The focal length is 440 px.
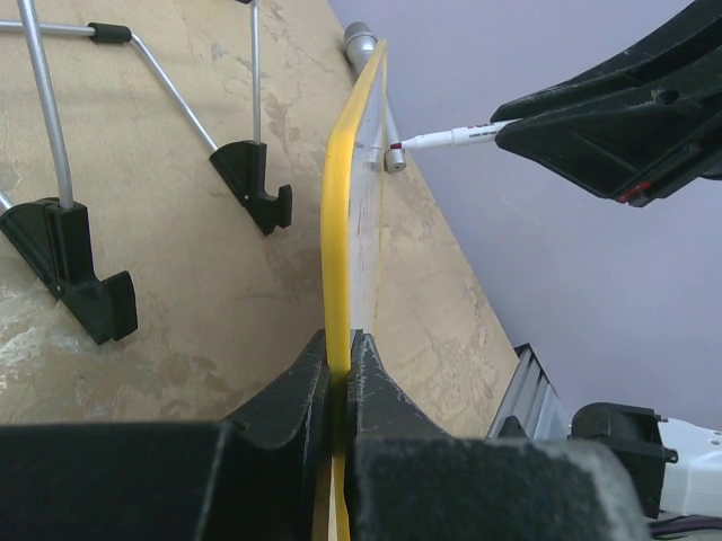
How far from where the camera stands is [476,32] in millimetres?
620

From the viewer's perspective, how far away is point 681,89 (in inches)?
8.20

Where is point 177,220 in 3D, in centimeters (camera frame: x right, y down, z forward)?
(-12.0, -3.4, 27.5)

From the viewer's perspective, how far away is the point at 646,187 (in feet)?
0.828

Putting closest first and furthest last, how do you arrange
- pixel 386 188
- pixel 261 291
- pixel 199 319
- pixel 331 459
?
pixel 331 459 → pixel 199 319 → pixel 261 291 → pixel 386 188

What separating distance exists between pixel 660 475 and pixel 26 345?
0.417 m

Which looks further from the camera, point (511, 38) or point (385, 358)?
point (511, 38)

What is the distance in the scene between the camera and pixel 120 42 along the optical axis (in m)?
0.296

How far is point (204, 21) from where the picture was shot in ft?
1.272

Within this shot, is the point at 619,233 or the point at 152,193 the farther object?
the point at 619,233

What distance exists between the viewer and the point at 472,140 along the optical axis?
24.8cm

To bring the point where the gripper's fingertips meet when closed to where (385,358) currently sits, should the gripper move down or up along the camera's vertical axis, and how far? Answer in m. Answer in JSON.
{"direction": "down", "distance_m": 0.051}

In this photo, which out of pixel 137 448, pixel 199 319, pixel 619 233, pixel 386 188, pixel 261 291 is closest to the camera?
pixel 137 448

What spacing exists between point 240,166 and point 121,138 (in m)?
0.077

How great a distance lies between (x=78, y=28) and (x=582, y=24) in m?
0.570

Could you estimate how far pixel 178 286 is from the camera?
256 mm

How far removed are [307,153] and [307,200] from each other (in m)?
0.061

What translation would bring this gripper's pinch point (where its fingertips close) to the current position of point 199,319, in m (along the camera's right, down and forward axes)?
(-0.091, 0.002, 0.110)

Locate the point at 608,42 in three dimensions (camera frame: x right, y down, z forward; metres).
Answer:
(0.307, -0.297, 0.556)

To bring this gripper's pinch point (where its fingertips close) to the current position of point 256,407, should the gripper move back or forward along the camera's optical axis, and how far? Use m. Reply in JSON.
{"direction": "back", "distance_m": 0.059}

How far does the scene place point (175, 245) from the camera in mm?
267

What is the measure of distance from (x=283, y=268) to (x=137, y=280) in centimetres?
11.5

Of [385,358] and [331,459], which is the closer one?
[331,459]

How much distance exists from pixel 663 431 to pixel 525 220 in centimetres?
35.2

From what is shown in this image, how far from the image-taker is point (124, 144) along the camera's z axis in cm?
26.8

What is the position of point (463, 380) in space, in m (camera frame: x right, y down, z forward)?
(0.105, 0.118, 0.488)

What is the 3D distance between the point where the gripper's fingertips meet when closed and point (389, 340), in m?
0.264
